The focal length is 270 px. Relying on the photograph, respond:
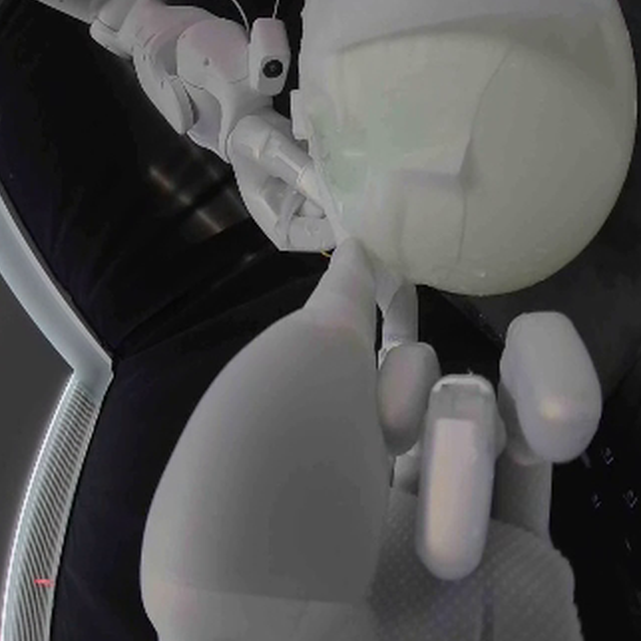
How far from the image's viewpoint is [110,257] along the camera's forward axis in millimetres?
1050

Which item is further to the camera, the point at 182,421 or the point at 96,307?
the point at 96,307

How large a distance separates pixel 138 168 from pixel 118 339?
77.2cm

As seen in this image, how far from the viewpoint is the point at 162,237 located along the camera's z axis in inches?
41.37

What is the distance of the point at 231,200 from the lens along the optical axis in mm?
1016

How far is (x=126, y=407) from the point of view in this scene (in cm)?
103.0

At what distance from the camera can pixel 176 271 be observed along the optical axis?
44.60 inches

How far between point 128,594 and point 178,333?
2.886ft

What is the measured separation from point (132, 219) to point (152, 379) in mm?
553

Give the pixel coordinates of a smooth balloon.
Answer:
(492,148)

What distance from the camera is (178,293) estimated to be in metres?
1.180

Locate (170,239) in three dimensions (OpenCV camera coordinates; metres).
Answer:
(-0.640, -0.286, 1.060)

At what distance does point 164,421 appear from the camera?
875mm

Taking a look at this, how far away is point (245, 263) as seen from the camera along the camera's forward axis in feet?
3.751

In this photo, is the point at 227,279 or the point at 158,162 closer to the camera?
the point at 158,162

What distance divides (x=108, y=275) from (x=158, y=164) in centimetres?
52.9

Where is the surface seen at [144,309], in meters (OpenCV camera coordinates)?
(-0.872, -0.062, 1.200)
